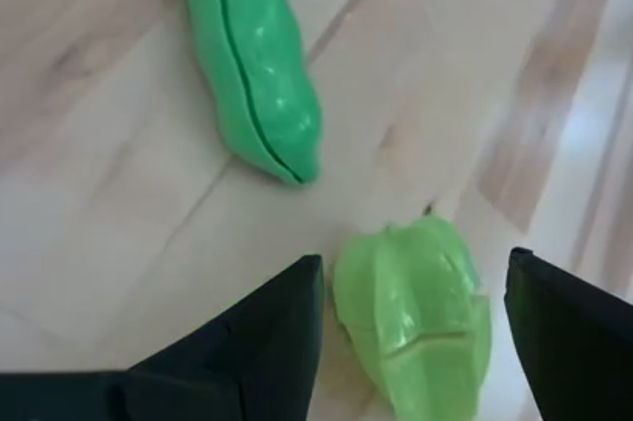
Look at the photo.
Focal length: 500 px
Which horizontal direction, as seen in the wrist camera image, should the green pea pod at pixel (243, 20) be moved so it's aligned with the gripper?

right

Would the light green toy pepper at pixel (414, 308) come within reach after the fingertips travel 0.03 metres straight toward it? Return a boolean.

false

quick one: in the image, would the light green toy pepper go down or up to get to the green pea pod?

up

